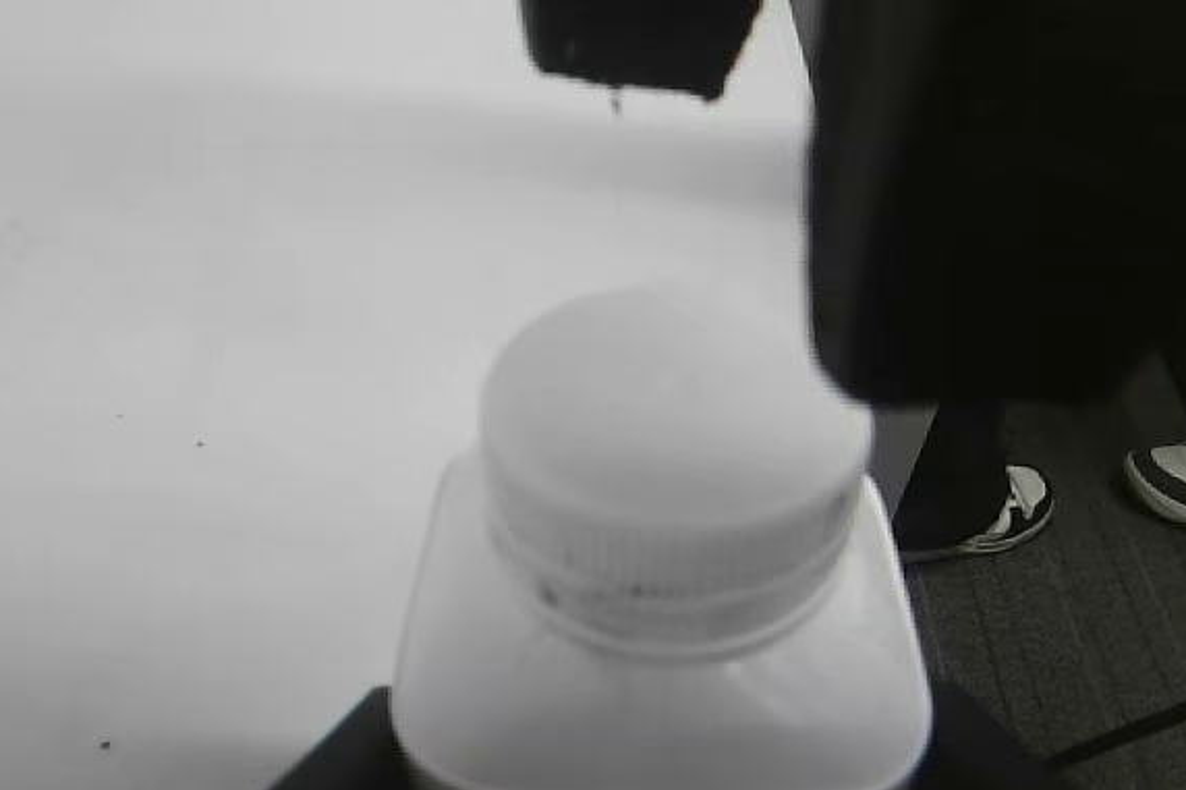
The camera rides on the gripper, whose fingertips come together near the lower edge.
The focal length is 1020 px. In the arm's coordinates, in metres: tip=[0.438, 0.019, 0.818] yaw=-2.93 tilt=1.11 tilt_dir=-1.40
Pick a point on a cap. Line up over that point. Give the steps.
Cap: pixel (674, 459)
Spot straight below the gripper: (664, 765)
Offset right in the image: about -0.003 m
Offset up in the image: about 0.009 m
Image right, in the arm's axes = (cos(yaw), sin(yaw)) = (cos(-2.93), sin(-2.93)) = (-0.978, -0.210)
Image up, in the arm's axes = (-sin(yaw), cos(yaw)) = (0.210, -0.978)
Move = offset right * image right + offset up * image up = -0.003 * (-0.978, -0.210) + 0.009 * (0.210, -0.978) = (0.005, -0.008) m
Goal = tip + move = (0.438, 0.019) + (0.005, -0.008) = (0.443, 0.011) m
Length of the move = sqrt(0.005^2 + (-0.008)^2) = 0.009 m
Lined up before moving (within 0.02 m)? 0.009 < 0.02, so yes
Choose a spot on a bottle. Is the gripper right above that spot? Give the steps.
Bottle: pixel (662, 728)
Spot straight below the gripper: (664, 765)
Offset right in the image: about -0.001 m
Offset up in the image: about -0.007 m, ignoring height (the point only appears above the landing spot because of the viewpoint)
Image right, in the arm's axes = (cos(yaw), sin(yaw)) = (cos(-2.93), sin(-2.93)) = (-0.978, -0.210)
Image up, in the arm's axes = (-sin(yaw), cos(yaw)) = (0.210, -0.978)
Move = offset right * image right + offset up * image up = -0.001 * (-0.978, -0.210) + (-0.007) * (0.210, -0.978) = (0.000, 0.007) m
Goal = tip + move = (0.438, 0.019) + (0.000, 0.007) = (0.438, 0.026) m
Length of the move = sqrt(0.000^2 + 0.007^2) = 0.007 m
Lined up (within 0.02 m)? 0.007 < 0.02, so yes
